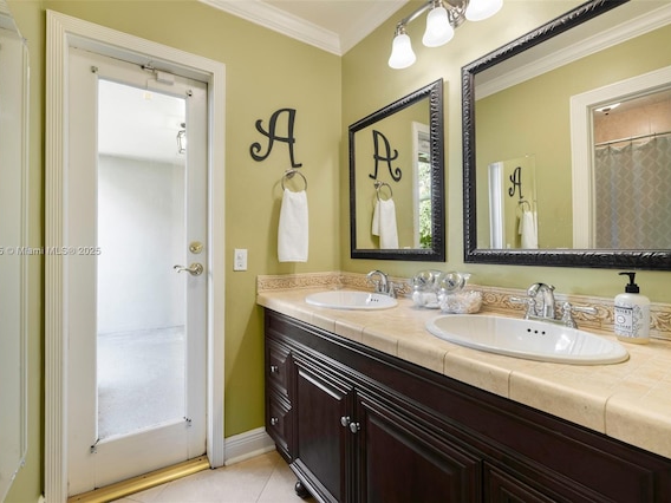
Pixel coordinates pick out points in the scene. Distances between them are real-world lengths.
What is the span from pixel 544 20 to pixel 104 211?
1.97 m

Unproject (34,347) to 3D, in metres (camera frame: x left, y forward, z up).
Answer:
(1.18, 1.31, -0.38)

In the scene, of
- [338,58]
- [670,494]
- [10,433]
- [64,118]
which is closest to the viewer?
[670,494]

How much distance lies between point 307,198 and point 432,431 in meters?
1.47

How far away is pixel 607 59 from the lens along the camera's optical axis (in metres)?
1.11

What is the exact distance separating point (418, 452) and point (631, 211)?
3.16ft

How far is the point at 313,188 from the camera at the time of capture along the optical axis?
6.96 feet

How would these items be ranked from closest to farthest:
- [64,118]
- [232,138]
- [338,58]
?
1. [64,118]
2. [232,138]
3. [338,58]

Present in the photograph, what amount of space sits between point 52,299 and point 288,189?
1.23 metres

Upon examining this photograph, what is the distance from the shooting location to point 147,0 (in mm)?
1596

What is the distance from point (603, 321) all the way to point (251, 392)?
1.63 metres

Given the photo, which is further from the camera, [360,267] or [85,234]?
[360,267]

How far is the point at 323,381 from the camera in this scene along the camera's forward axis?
1.35 meters

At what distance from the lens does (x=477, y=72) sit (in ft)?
4.75

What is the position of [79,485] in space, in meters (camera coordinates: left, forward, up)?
(1.15, 1.51, -1.06)

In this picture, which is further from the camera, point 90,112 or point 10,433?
point 90,112

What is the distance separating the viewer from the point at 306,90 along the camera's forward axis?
2103mm

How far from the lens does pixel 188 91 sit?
177cm

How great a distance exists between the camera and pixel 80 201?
151 centimetres

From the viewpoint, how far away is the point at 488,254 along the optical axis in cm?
141

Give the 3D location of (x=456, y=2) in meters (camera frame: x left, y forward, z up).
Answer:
(-0.50, 1.44, 1.03)

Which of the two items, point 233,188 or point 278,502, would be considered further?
point 233,188

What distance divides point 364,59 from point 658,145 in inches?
60.8
